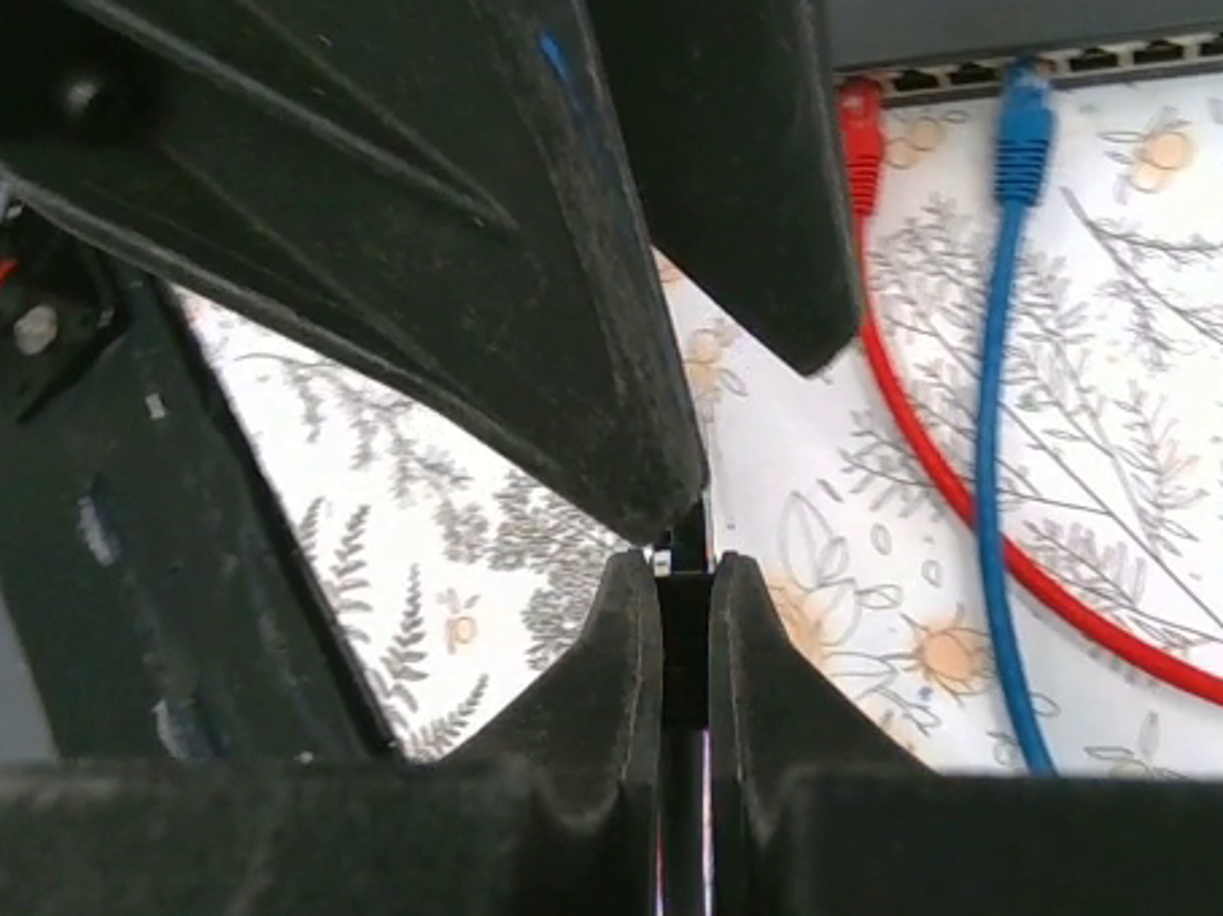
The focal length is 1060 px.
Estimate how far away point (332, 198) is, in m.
0.106
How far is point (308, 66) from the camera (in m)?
0.098
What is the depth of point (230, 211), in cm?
11.0
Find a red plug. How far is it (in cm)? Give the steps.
Pixel: (860, 98)
Edge pixels: (857, 81), (872, 212)
Apparent span = √((872 − 857)² + (212 − 81)²) = 132 px
Actual span ≈ 3.4 cm
Distance = focal length × actual span ÷ apparent span = 1060 × 3.4 ÷ 132 = 27.3 cm
